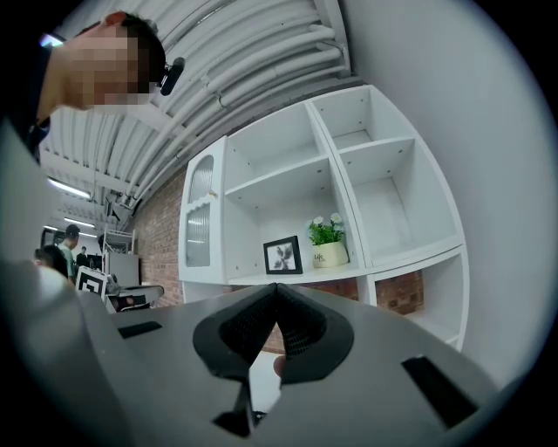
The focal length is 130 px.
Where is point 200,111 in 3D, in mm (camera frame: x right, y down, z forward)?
(-714, -1011, 898)

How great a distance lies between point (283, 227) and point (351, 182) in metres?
0.356

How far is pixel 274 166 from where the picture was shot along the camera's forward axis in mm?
707

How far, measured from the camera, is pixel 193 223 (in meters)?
0.522

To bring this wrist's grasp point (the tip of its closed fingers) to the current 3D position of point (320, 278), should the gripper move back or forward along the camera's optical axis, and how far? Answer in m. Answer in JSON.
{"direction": "forward", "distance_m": 0.196}

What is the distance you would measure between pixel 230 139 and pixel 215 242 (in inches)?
19.75

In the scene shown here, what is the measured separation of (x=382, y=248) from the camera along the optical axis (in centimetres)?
43.7

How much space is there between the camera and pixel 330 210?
543 millimetres

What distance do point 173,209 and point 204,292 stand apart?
1202mm

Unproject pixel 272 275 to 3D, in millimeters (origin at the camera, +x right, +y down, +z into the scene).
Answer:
(-21, 184, 428)

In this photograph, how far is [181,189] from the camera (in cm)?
127.7

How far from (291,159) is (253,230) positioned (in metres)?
0.427

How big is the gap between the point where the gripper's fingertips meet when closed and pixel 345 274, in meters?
0.249

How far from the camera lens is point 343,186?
0.318 metres

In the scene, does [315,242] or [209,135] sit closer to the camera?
[315,242]

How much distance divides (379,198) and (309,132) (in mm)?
458

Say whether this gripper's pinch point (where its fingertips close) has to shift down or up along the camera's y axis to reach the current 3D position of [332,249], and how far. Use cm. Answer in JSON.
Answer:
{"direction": "down", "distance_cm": 4.0}

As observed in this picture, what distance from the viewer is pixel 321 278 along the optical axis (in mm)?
302

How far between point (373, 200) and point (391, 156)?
0.646ft

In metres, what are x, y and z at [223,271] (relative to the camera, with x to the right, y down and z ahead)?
(-0.179, 0.166, 0.396)

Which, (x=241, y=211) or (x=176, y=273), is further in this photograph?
(x=176, y=273)

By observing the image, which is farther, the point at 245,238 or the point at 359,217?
the point at 245,238

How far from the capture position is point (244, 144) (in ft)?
2.018

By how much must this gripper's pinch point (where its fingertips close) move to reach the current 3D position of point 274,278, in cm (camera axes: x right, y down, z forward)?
(-0.5, 11.4, 25.6)

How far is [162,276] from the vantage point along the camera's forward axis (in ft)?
3.813

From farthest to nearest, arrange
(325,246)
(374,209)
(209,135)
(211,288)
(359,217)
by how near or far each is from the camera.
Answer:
(209,135)
(211,288)
(374,209)
(325,246)
(359,217)

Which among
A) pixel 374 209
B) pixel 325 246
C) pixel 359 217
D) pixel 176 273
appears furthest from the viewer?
pixel 176 273
